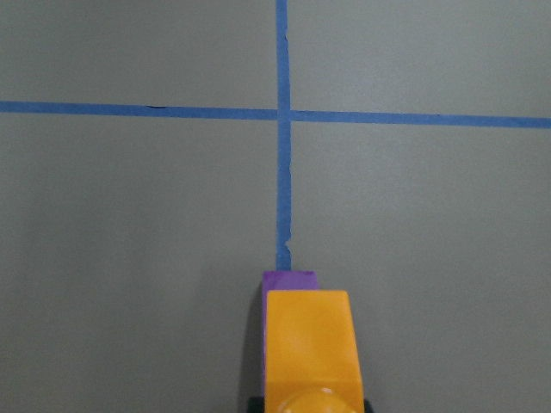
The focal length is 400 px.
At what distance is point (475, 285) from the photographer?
0.830ft

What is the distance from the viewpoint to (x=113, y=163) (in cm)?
27.8

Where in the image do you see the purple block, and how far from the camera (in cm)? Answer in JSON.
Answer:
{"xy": [287, 281], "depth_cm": 22.0}

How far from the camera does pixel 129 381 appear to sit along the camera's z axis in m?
0.22

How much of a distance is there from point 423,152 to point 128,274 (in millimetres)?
221

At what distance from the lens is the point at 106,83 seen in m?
0.31

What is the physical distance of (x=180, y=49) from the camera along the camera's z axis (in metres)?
0.33

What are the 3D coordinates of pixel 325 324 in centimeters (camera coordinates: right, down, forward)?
(1.9, 4.8, 15.9)

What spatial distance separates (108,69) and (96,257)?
6.13 inches

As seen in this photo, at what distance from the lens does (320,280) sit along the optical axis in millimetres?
249

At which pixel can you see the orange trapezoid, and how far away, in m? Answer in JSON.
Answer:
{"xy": [310, 345], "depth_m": 0.153}

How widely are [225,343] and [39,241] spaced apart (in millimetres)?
136

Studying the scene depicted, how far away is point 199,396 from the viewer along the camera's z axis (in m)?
0.22

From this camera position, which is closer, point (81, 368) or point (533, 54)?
point (81, 368)

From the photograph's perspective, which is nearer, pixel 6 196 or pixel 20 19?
pixel 6 196

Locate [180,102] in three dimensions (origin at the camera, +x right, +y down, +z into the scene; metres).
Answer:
(-0.073, -0.078, 0.303)

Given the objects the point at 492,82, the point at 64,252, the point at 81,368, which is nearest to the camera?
the point at 81,368

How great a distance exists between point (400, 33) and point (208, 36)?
16.5cm

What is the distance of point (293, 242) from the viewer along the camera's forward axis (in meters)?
0.26
